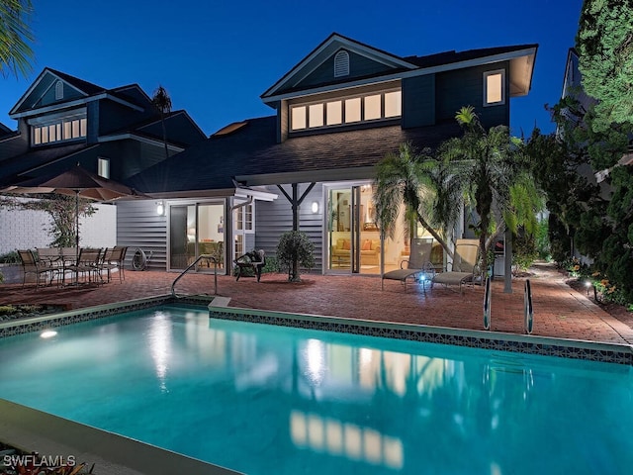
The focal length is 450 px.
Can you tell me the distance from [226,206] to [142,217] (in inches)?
146

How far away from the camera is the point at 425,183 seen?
33.0 feet

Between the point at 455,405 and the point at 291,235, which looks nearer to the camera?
the point at 455,405

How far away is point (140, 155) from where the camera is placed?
794 inches

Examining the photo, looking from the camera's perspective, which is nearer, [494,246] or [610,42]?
[610,42]

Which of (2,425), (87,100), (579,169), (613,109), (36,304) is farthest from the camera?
(87,100)

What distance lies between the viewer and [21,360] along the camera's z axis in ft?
19.5

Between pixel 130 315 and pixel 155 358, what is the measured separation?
9.29ft

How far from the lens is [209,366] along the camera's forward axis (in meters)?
5.82

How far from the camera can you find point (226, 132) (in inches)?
723

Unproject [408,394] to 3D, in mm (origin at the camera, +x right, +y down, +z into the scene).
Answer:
(1008, 1708, 4910)

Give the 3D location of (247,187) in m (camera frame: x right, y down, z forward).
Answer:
(-2.07, -1.51, 13.59)

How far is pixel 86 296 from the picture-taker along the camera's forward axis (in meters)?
9.31

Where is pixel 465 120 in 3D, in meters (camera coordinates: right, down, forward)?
(3.28, -2.58, 9.91)

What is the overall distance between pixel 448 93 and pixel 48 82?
18.7m

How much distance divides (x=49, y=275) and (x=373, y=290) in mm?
8595

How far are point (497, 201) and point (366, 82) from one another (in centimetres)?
626

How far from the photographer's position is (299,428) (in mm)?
4090

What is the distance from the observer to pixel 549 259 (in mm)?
19297

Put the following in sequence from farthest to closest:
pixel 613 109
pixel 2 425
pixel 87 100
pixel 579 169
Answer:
pixel 87 100 > pixel 579 169 > pixel 613 109 > pixel 2 425

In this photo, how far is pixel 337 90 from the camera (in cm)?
1430

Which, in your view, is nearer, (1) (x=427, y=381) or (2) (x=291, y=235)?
(1) (x=427, y=381)

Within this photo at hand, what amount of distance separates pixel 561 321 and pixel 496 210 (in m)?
3.66
